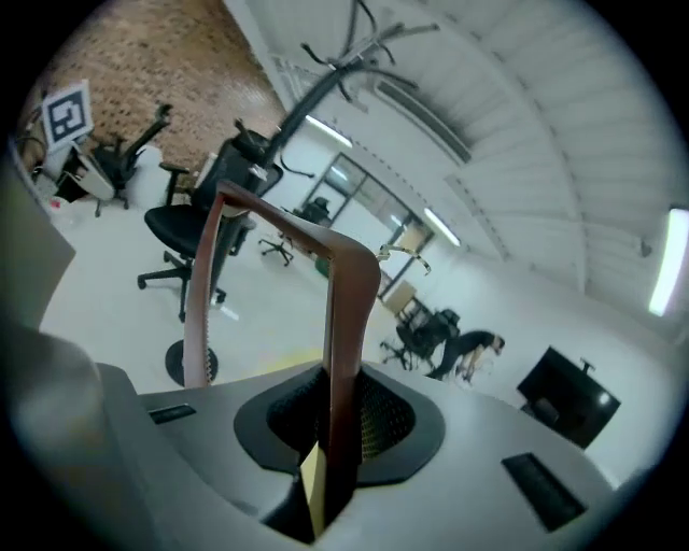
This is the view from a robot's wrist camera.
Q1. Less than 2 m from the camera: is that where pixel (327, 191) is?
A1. No

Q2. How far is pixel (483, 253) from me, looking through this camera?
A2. I'd say 3.33 m.

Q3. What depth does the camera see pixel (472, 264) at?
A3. Roughly 3.48 m.

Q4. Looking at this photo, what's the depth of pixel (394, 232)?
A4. Estimated at 4.31 m.

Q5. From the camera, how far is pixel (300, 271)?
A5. Maybe 2.82 m.

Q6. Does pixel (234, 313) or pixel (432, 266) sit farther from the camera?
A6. It would be pixel (432, 266).

